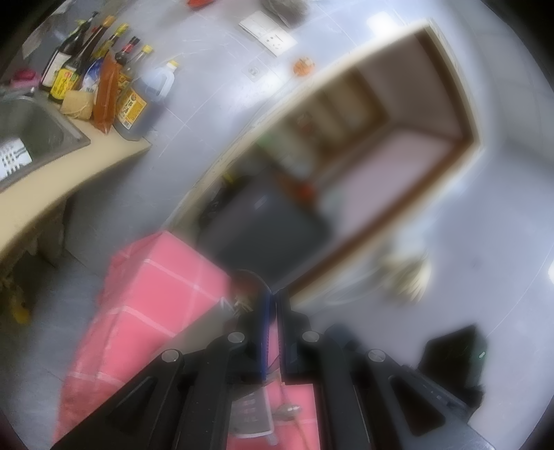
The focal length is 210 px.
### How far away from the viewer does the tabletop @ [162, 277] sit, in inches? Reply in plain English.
I'd say 12.5 in.

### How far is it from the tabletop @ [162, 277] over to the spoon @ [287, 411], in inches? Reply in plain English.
That's roughly 12.9 in.

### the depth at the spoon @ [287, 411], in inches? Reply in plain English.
Somewhere near 11.6 in.

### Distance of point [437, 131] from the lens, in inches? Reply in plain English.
Point [437, 131] sits about 43.5 in away.

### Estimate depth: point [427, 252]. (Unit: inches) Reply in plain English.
It's 28.9 in away.

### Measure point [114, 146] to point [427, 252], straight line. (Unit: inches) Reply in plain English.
45.0 in

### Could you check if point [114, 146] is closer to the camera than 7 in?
no

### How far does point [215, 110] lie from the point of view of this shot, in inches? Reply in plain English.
About 20.7 in from the camera.

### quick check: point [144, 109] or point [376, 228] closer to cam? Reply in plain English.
The closer one is point [144, 109].

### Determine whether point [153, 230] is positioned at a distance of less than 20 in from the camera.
no

